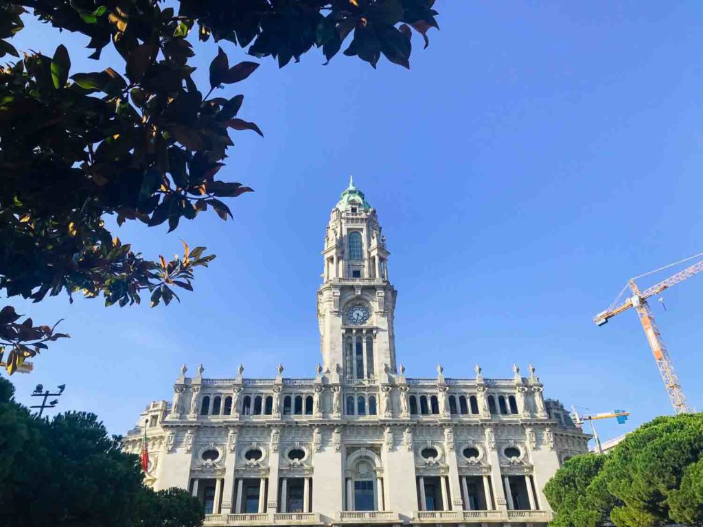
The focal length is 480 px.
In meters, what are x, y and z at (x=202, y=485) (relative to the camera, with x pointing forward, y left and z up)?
(51.09, 15.79, -23.49)

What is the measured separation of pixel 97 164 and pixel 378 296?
197 feet

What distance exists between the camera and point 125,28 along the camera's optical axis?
3957mm

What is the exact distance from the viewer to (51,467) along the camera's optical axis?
841 inches

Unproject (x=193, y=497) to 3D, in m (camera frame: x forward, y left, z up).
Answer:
(39.31, 12.82, -19.08)

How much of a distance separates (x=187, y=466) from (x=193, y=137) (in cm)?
5373

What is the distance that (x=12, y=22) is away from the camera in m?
4.29

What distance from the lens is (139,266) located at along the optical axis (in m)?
7.79

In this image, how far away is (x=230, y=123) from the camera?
4.54 meters

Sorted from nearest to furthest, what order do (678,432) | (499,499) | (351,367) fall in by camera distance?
(678,432) → (499,499) → (351,367)

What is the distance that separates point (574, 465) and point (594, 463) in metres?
2.64

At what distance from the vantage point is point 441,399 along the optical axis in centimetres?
5619

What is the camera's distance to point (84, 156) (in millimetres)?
4523

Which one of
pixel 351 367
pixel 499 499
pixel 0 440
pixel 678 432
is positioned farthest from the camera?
pixel 351 367

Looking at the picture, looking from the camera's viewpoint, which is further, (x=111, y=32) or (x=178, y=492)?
(x=178, y=492)

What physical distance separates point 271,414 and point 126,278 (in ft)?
164

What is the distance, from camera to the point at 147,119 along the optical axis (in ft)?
13.9

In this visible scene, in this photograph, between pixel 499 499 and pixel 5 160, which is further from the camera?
pixel 499 499

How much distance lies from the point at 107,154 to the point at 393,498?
171ft

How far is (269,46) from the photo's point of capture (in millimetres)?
4535

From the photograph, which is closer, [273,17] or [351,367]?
[273,17]

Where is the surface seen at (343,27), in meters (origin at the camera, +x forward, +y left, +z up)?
(4.56, 0.07, 2.23)

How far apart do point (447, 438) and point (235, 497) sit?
77.1ft
